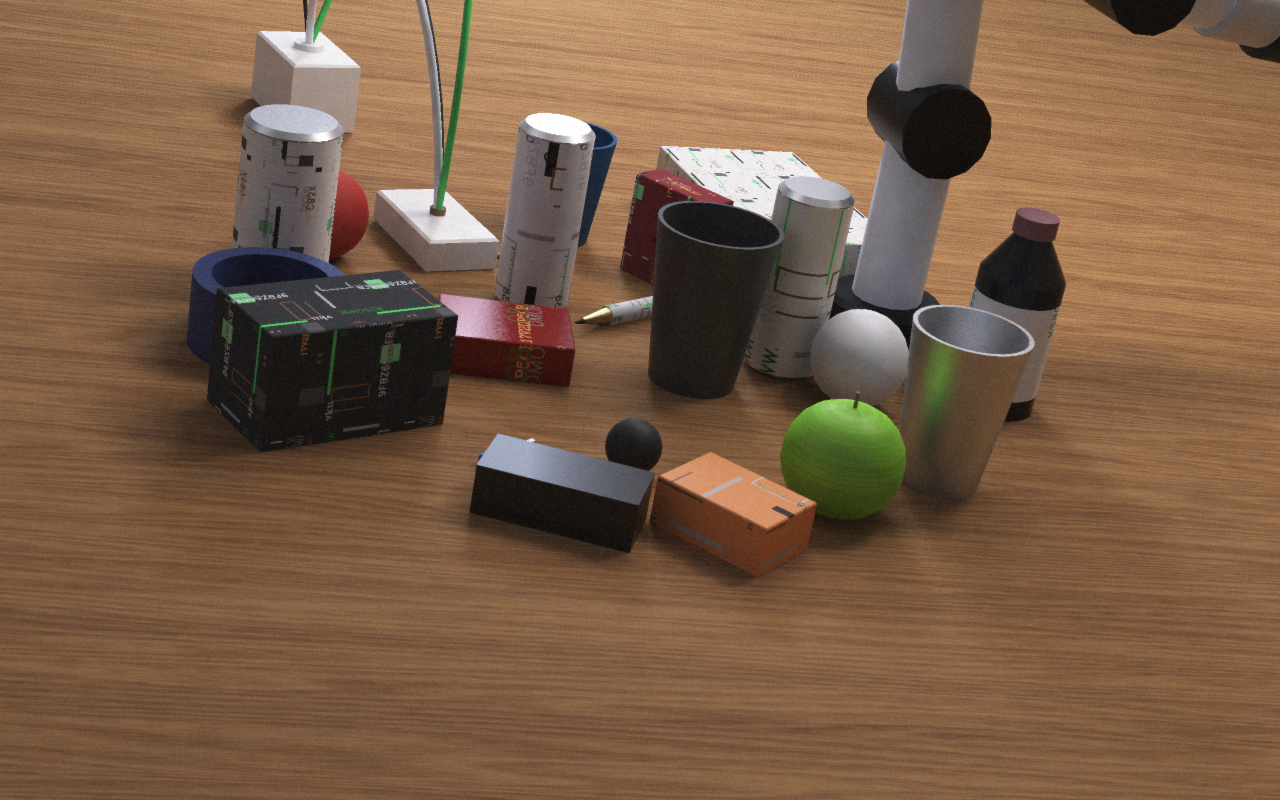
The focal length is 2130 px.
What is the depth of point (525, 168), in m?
1.456
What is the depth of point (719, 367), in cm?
140.7
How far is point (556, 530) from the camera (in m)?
1.213
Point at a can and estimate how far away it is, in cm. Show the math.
Location: (544, 210)
Endpoints: (531, 304), (559, 115)
Apparent size = √((559 - 531)² + (304 - 115)²) = 191 px
True size ≈ 13.3 cm
Distance from the camera = focal length · true size / apparent size = 2130 · 13.3 / 191 = 148.3 cm
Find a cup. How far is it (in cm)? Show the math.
Location: (957, 395)
Endpoints: (952, 499), (976, 309)
Apparent size = √((976 - 952)² + (499 - 309)²) = 192 px
True size ≈ 12.3 cm
Distance from the camera = focal length · true size / apparent size = 2130 · 12.3 / 192 = 136.5 cm
